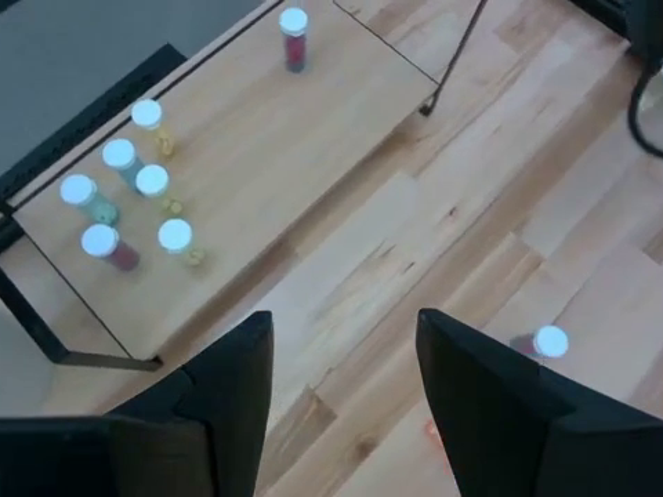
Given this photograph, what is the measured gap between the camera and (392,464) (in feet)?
1.338

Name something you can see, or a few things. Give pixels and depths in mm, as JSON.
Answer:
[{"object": "shelf", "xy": [258, 180], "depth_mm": 434}]

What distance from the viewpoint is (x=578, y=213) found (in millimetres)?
491

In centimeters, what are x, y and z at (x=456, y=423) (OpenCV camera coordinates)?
(2.4, 3.3, 8.6)

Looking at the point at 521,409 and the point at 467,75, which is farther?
the point at 467,75

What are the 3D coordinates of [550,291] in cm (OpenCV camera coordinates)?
(22.0, 4.4, 46.4)

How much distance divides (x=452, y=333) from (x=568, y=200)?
47.0 centimetres

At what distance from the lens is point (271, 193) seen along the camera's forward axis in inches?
16.96

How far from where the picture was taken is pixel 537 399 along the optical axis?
6.4 cm

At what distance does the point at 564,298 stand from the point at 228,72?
16.41 inches

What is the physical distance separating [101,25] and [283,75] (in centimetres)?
139.7

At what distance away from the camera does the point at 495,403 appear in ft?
0.237

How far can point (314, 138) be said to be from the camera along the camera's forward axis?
45.1cm

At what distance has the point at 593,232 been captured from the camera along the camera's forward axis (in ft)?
1.594

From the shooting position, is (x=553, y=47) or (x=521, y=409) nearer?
(x=521, y=409)

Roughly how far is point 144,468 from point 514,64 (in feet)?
1.984

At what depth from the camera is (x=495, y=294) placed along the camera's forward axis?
46.0 centimetres
